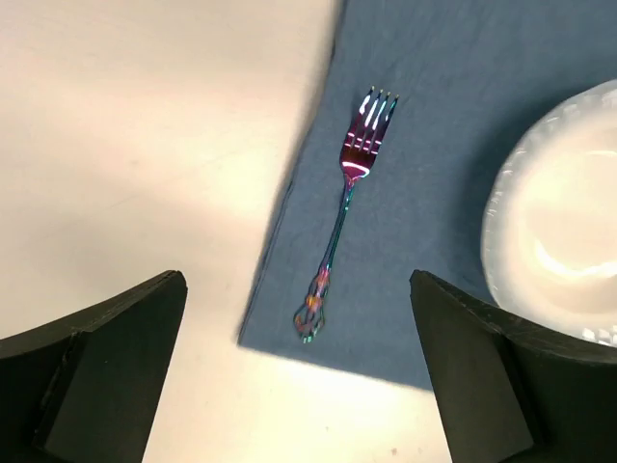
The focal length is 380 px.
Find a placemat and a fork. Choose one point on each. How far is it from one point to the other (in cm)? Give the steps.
Placemat: at (478, 68), depth ≈ 27.8 cm
Fork: at (367, 129), depth ≈ 28.2 cm
Difference in the image plane ≈ 9.4 cm
Depth difference = 28.2 − 27.8 = 0.4 cm
Distance = √(difference in the image plane² + depth difference²) = √(9.4² + 0.4²) = 9.4 cm
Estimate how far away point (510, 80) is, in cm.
28.2
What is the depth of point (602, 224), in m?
0.307
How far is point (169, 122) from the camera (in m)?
0.275
